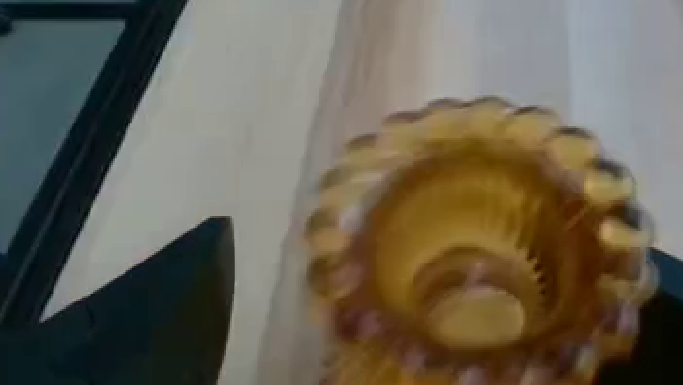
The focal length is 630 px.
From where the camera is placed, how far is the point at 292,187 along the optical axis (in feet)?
0.615

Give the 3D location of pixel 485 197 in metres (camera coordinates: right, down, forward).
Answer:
(0.020, 0.001, 0.088)

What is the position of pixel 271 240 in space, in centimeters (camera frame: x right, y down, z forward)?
(-2.0, 1.3, 17.9)

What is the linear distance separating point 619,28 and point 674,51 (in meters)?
0.018

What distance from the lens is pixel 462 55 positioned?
8.07 inches

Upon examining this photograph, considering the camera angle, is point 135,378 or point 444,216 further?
point 444,216

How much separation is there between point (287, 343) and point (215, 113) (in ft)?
0.276

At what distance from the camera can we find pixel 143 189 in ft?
0.645

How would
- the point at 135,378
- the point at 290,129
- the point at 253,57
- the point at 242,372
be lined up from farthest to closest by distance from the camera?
1. the point at 253,57
2. the point at 290,129
3. the point at 242,372
4. the point at 135,378

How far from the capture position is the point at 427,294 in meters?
0.088

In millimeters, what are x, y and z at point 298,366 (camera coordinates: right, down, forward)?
(-10, 42, 158)

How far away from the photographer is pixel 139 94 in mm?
220

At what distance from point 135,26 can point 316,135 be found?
97mm

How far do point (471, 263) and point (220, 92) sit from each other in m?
0.145

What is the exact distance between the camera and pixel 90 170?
0.205m

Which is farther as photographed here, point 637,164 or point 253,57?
point 253,57

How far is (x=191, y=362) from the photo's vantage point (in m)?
0.086

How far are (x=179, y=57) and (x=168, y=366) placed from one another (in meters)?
0.169

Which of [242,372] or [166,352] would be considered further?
[242,372]

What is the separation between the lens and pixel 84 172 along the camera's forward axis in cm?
20.5

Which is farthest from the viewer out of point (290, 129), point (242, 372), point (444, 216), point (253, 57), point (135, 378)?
point (253, 57)

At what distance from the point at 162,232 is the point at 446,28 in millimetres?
114

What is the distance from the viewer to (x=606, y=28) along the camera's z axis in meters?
0.201
